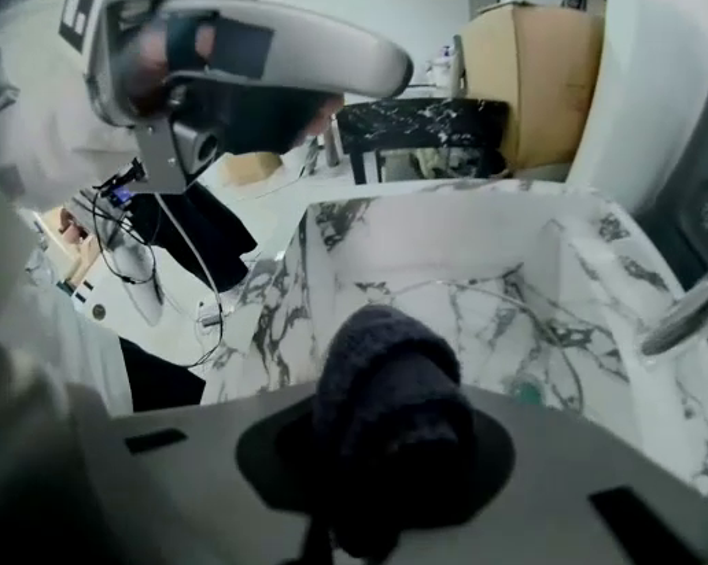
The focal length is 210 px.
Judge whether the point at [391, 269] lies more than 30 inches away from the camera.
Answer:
No
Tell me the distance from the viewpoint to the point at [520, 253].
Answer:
10.2 inches
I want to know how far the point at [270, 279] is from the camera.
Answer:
6.9 inches
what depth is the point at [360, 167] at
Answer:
25.2 inches
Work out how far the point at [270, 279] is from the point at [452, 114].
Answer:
24.7 inches
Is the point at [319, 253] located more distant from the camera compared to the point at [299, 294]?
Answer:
Yes
